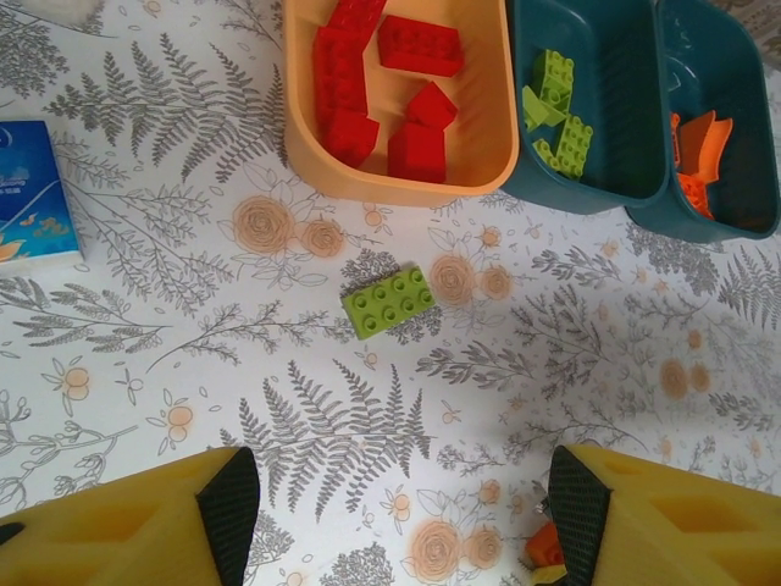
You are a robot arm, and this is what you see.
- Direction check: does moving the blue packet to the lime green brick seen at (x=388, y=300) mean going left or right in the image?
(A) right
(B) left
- A
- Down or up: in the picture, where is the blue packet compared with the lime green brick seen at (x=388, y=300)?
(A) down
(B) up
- B
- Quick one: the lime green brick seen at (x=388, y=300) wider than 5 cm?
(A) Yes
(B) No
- B
